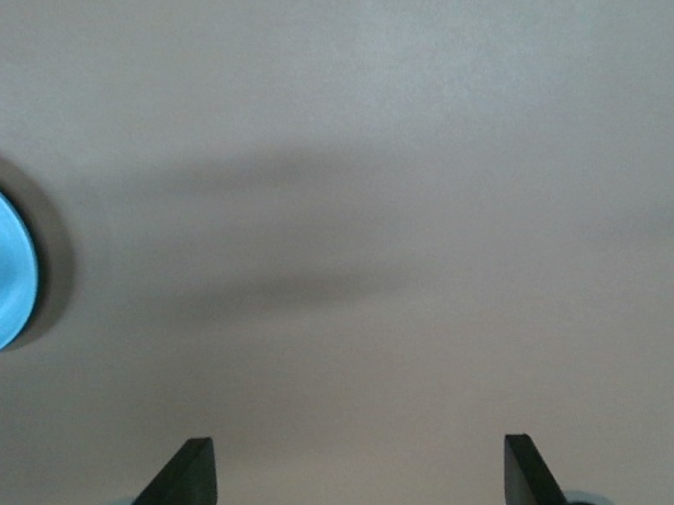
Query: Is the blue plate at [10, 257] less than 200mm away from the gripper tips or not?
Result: no
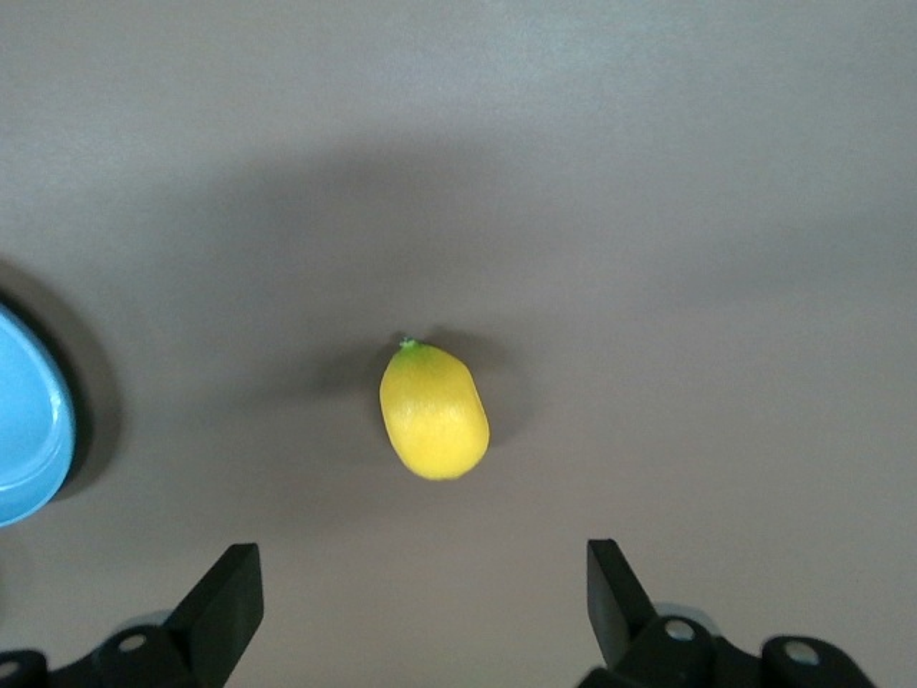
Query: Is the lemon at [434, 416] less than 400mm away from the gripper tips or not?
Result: yes
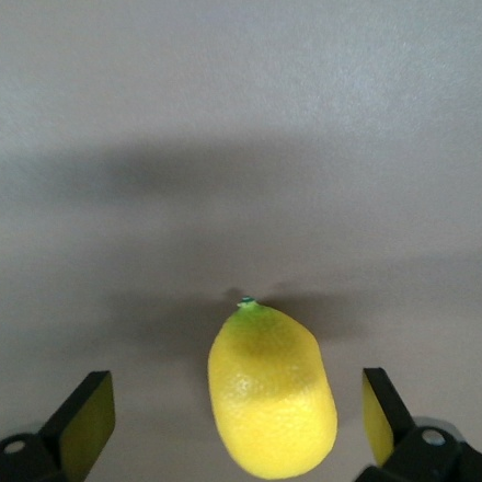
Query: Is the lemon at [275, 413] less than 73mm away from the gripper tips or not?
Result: yes
